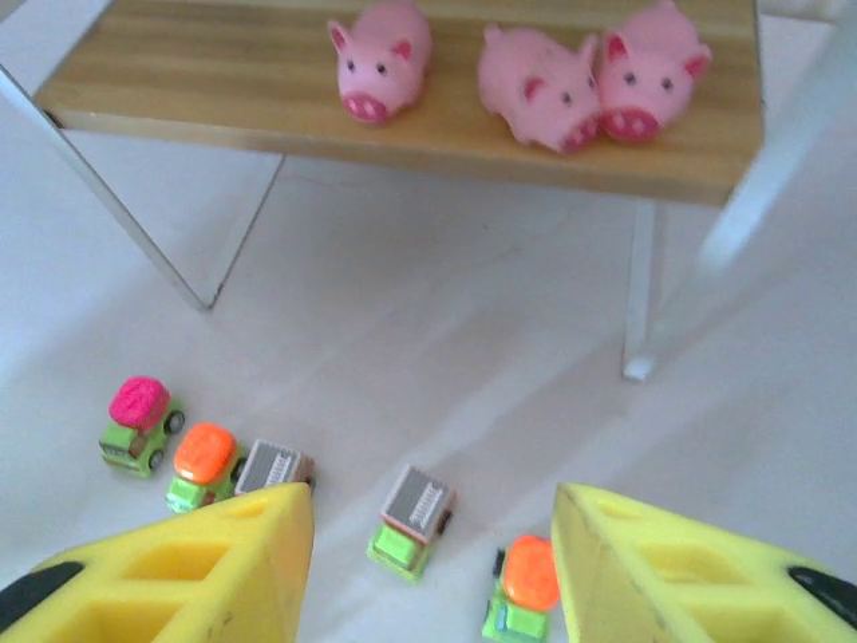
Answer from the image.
After spinning the image half a turn, is the wooden board at [239, 73] on the right-hand side?
Answer:
yes
Placing a thin print of this photo face down on a lightbox and looking down through the paper, which side would the wooden board at [239, 73] appear on: right or left?
Answer:
right
In the camera image, is it false that the white shelf leg at [825, 90] isn't on the rounded pink plastic pig at [384, 52]'s right?
Answer:
yes
If I poke the right side of the rounded pink plastic pig at [384, 52], as seen in the image, does it move closer to the white shelf leg at [825, 90]?
Answer:
no
